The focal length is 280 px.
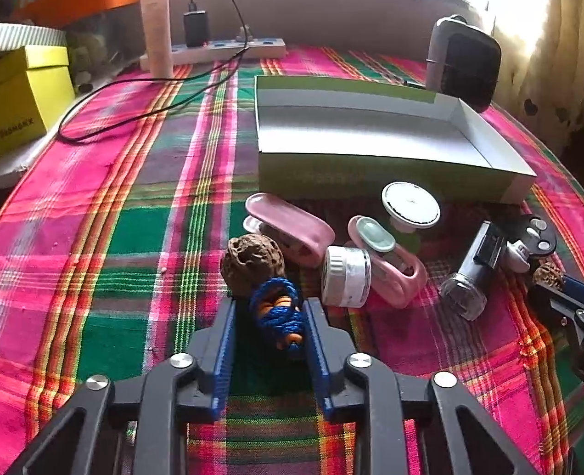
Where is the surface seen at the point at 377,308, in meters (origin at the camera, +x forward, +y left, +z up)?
(0.133, -0.043, -0.035)

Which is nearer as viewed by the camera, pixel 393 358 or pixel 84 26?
pixel 393 358

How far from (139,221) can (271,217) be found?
87 mm

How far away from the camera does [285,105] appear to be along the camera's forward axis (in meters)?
0.265

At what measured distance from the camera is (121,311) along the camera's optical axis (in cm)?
12.0

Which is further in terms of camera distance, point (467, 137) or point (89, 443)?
point (467, 137)

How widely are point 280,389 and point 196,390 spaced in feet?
0.160

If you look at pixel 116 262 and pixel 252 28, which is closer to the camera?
pixel 116 262

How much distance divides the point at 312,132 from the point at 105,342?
0.218 metres

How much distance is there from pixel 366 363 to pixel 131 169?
20.9 centimetres

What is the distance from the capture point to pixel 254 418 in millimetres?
97

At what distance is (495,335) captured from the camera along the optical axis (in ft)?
0.403

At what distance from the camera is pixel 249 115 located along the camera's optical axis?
251mm

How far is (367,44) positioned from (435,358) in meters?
0.684

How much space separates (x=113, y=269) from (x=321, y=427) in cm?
13.2

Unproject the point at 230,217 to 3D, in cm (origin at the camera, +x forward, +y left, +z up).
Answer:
(16.5, 3.7, 1.2)

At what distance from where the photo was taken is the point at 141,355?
0.354 ft

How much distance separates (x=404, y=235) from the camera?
14.2 cm

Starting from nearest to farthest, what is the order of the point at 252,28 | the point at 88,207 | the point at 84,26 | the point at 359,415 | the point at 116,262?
the point at 359,415, the point at 116,262, the point at 88,207, the point at 84,26, the point at 252,28

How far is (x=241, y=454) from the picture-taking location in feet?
0.281

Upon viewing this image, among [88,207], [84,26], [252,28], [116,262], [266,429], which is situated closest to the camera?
[266,429]

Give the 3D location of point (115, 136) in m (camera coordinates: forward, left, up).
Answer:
(0.226, 0.172, 0.100)

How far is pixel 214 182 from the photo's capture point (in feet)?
0.606
